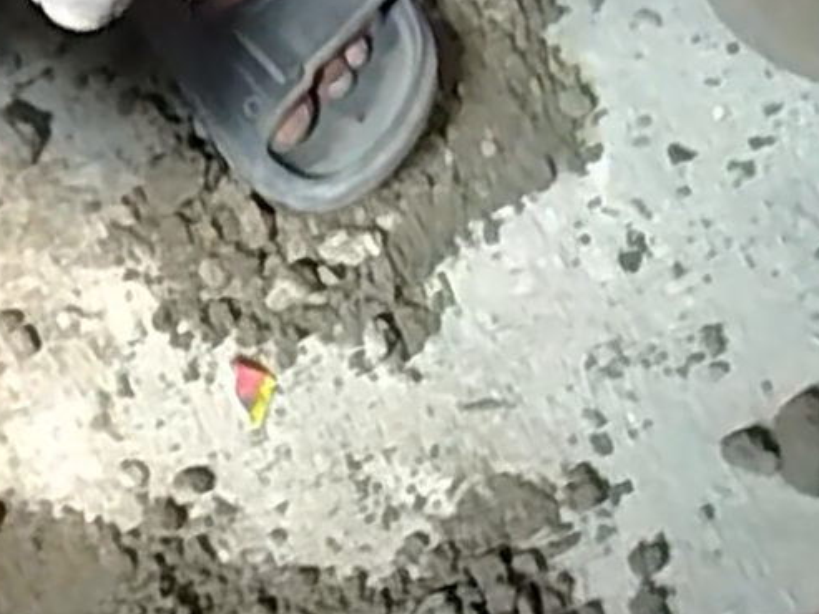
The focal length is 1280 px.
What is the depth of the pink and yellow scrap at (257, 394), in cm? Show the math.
Edges: (232, 359), (265, 418)
True span ~ 3.0 cm
Span in the image = sqrt((265 - 232)**2 + (418 - 359)**2) = 68 px
Distance = focal length * true span / span in the image = 1280 * 3.0 / 68 = 56.5 cm
